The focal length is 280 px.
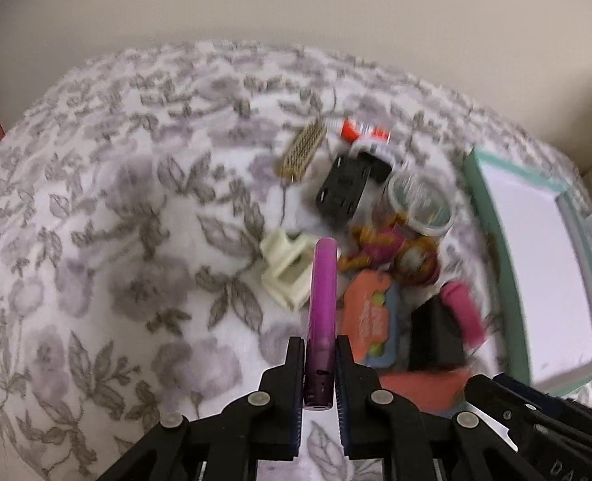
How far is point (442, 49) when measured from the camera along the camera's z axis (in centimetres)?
37.2

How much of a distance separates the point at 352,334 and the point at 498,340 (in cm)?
15.4

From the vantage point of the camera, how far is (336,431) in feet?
0.524

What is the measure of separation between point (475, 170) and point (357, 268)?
0.198m

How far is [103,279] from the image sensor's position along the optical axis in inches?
7.80

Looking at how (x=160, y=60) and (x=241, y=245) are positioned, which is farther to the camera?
(x=160, y=60)

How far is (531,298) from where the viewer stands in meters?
0.220

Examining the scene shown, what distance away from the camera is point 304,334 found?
19.4cm

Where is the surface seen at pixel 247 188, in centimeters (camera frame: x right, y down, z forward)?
(-4.4, -4.8, 25.3)

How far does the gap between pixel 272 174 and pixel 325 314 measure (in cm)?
18.3

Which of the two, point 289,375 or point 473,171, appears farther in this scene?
point 473,171

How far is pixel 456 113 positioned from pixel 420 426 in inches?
18.36

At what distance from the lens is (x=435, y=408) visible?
0.491 ft

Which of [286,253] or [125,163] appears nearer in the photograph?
[286,253]

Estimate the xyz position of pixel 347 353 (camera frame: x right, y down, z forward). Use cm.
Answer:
(1.9, 4.2, 9.8)

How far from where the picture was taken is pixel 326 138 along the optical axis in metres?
0.297

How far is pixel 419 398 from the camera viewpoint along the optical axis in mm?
156
